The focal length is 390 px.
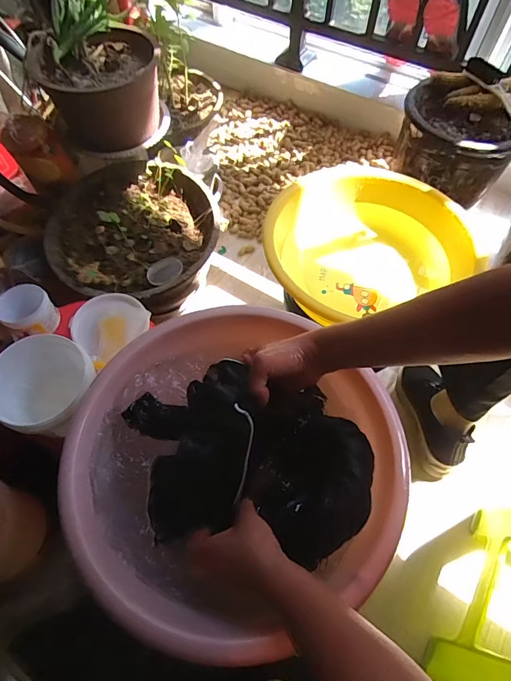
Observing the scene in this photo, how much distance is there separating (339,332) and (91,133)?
0.700 metres

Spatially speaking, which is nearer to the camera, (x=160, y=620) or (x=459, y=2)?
(x=160, y=620)

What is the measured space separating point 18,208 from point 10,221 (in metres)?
0.038

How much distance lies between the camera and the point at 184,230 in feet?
2.746

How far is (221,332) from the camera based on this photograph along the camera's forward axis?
52.6cm

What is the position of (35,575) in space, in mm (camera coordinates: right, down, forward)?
(-368, 393, 656)

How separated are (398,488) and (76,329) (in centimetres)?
53.4

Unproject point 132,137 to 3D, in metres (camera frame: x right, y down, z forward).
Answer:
(-0.247, -0.408, 0.788)

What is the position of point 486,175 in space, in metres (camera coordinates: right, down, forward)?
(0.470, -0.335, 0.798)

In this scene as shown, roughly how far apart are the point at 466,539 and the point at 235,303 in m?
0.675

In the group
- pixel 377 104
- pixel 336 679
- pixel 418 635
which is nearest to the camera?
pixel 336 679

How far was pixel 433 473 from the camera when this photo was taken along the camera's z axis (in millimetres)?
740

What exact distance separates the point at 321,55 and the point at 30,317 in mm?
1187

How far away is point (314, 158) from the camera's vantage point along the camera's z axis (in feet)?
3.889

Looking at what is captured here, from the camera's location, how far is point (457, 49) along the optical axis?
1.051 metres

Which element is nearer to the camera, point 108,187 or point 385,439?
point 385,439

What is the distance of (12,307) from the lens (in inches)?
24.32

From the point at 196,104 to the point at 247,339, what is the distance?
968 millimetres

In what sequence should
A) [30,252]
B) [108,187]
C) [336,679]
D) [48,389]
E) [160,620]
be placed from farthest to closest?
[108,187] > [30,252] > [48,389] > [160,620] > [336,679]

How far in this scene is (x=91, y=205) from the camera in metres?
0.829

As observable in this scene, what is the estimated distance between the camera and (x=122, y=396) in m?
0.499

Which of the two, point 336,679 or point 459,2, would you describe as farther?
point 459,2

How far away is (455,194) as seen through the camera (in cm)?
86.4
